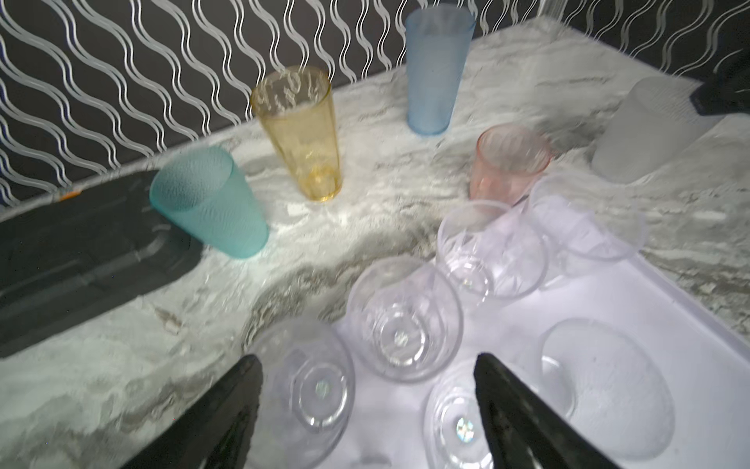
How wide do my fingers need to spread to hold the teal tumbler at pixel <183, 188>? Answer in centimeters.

7.5 centimeters

